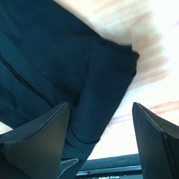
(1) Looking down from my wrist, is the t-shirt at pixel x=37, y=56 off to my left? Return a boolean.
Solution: true
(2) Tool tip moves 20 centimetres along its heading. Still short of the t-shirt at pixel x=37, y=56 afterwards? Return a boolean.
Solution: false
